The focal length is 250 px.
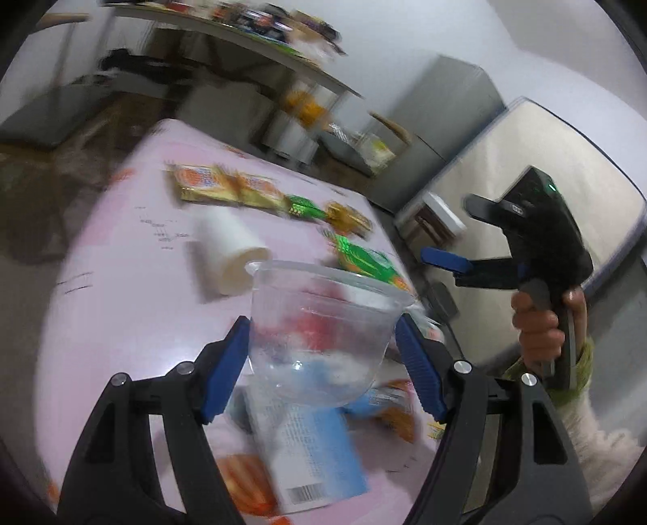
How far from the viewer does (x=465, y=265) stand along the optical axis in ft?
0.748

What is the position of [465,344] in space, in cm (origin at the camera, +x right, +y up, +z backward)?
(97.6, -59.8, -147.0)

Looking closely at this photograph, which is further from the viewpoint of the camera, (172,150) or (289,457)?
(172,150)

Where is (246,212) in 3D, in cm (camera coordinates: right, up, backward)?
(-12.7, 7.5, -38.3)

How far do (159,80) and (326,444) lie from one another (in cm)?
130.8

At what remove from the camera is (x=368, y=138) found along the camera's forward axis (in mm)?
1554

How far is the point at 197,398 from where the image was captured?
6.4 centimetres

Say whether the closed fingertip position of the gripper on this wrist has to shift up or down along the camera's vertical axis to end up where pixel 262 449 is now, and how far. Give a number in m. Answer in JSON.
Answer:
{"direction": "down", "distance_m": 0.120}

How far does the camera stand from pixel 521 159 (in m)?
1.362

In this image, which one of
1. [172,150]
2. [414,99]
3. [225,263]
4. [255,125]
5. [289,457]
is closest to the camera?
[289,457]

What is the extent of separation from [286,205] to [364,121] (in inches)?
87.47

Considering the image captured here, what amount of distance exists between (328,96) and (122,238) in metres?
2.354

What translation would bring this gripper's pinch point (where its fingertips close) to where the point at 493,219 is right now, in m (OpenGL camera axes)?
(0.118, 0.063, -0.014)

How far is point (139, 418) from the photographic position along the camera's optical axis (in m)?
0.055

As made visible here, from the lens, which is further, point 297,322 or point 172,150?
point 172,150

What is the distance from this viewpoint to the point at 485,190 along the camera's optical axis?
158.0 cm

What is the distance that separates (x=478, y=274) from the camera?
0.231m

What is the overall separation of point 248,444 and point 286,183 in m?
0.489

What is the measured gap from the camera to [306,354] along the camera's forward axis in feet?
0.313

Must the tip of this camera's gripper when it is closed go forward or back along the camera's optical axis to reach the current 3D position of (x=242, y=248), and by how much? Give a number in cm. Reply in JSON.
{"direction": "forward", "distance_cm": 9.6}

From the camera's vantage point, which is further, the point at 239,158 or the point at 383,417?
the point at 239,158

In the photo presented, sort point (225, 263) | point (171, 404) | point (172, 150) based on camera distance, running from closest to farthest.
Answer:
point (171, 404) < point (225, 263) < point (172, 150)

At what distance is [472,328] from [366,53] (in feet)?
7.982

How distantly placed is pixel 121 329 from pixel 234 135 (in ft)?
4.654

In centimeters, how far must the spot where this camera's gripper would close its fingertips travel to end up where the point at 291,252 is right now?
26.5

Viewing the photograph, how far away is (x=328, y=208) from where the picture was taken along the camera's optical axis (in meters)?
0.511

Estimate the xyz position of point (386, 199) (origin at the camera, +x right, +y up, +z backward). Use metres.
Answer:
(0.567, 0.555, -2.215)
